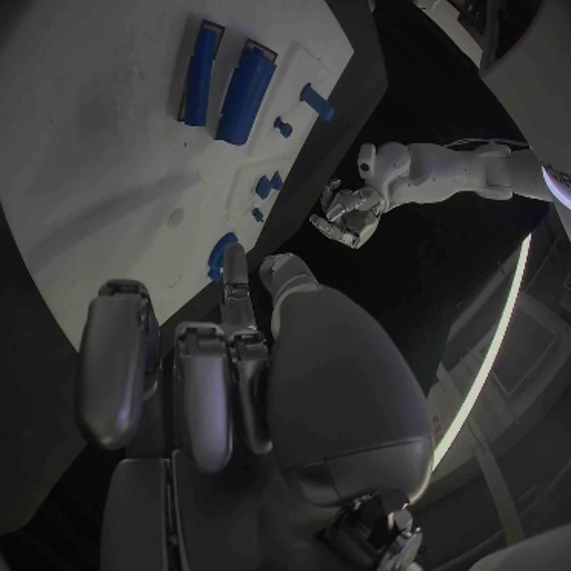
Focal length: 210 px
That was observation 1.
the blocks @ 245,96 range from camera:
0.13 metres.
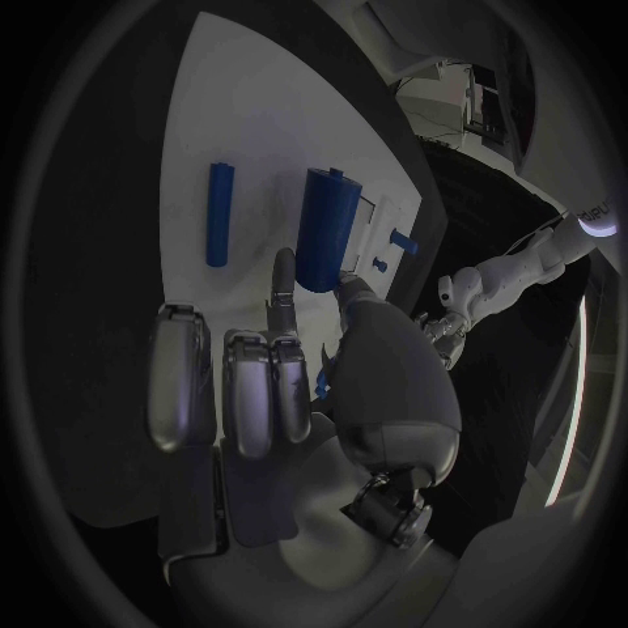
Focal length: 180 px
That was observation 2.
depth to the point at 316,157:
0.13 metres.
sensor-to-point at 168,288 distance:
0.10 metres.
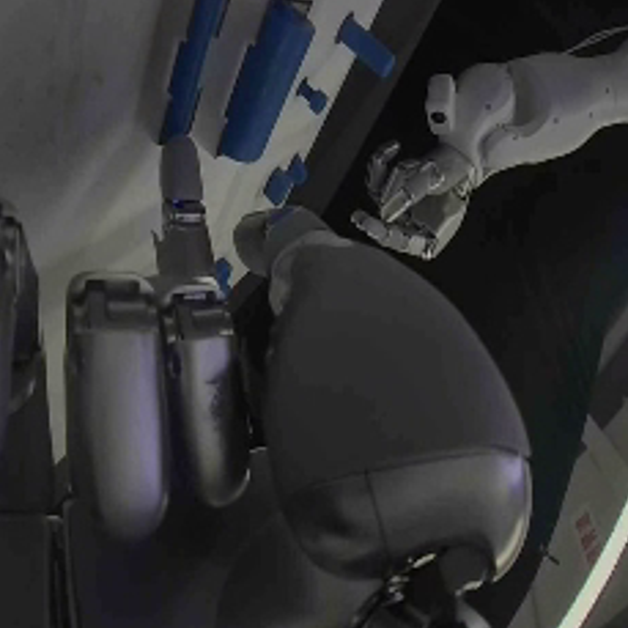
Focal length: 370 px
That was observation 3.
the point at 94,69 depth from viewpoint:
0.09 metres.
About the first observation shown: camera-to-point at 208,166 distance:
0.19 metres.
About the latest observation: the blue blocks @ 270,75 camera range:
0.14 metres.
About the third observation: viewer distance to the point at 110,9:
0.08 metres.
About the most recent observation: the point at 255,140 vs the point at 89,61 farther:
The point at 255,140.
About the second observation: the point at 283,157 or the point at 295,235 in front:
The point at 283,157.
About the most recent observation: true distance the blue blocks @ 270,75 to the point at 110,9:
0.07 metres.
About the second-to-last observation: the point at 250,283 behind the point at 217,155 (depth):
0.06 metres.
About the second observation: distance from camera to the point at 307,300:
0.20 metres.
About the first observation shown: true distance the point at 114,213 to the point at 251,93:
0.12 metres.
